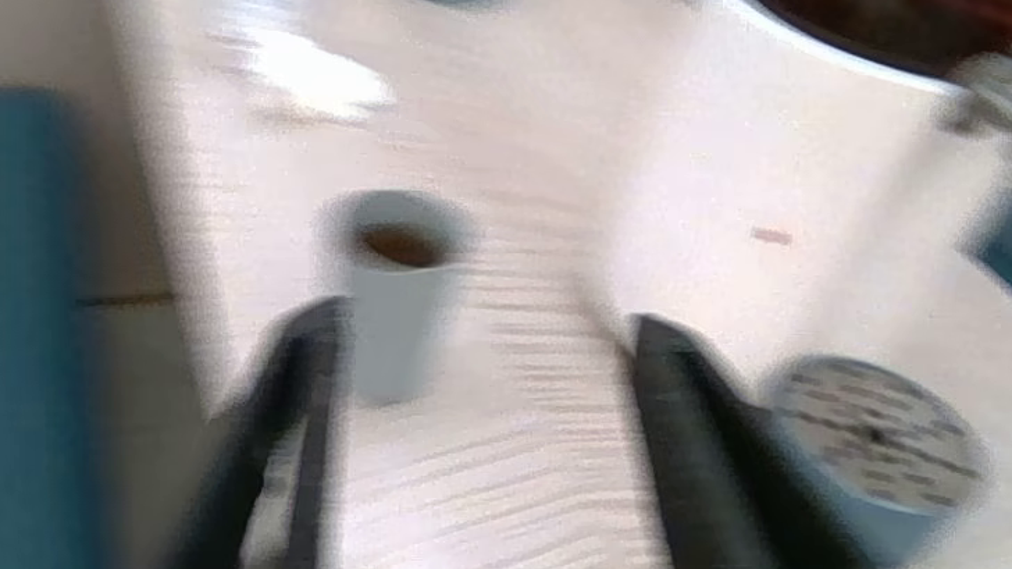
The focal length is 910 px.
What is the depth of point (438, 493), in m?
0.511
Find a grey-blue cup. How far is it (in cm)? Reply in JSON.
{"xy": [396, 292], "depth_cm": 49.2}
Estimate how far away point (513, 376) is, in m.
0.592
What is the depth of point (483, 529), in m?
0.496
